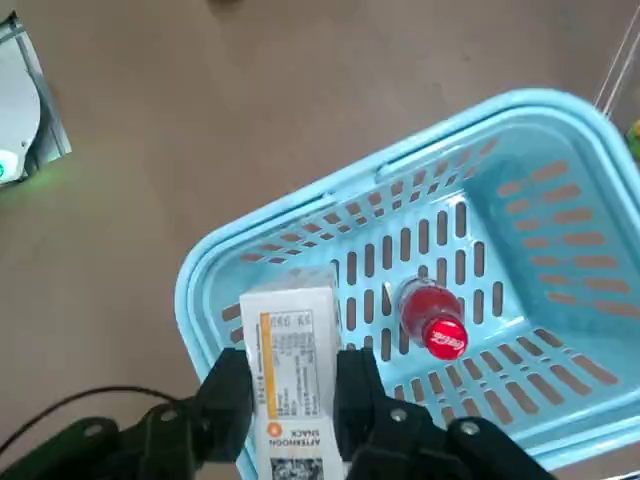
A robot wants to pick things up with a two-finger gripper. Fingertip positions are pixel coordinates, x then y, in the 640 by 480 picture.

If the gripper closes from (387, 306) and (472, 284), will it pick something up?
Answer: No

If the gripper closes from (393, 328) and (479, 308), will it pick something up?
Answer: Yes

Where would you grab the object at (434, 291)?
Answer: [[400, 342], [467, 301]]

